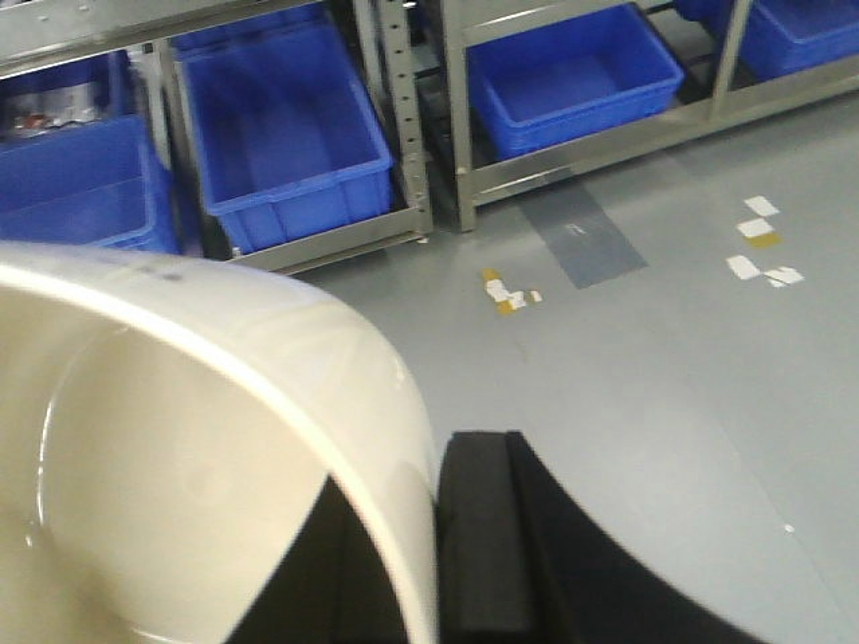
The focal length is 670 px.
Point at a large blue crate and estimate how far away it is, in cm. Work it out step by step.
Position in the image: (293, 157)
Opposite edges: (198, 158), (372, 109)
Apparent size = sqrt((372 - 198)^2 + (158 - 109)^2) = 181 px
Actual size: about 35.3 cm
Distance = focal length * actual size / apparent size = 670 * 35.3 / 181 = 130.7 cm
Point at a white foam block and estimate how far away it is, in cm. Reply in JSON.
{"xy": [761, 207], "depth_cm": 150.9}
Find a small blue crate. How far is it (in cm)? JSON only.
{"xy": [571, 79], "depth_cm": 159.7}
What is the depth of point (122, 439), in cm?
15.7
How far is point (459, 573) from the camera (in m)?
0.087
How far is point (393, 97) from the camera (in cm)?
130.2
